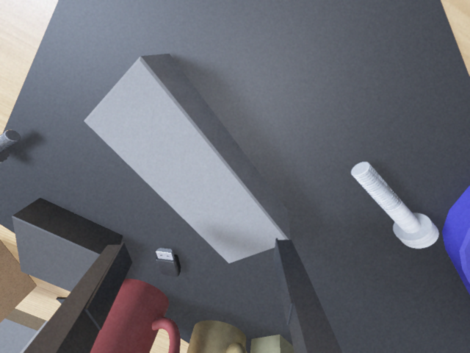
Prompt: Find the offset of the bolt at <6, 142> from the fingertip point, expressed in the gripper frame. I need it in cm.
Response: 13.1 centimetres to the left, 2.9 centimetres up and 6.3 centimetres forward.

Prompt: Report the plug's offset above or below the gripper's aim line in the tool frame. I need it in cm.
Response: 7.9 centimetres down.

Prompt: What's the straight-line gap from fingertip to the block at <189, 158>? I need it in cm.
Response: 4.4 centimetres.

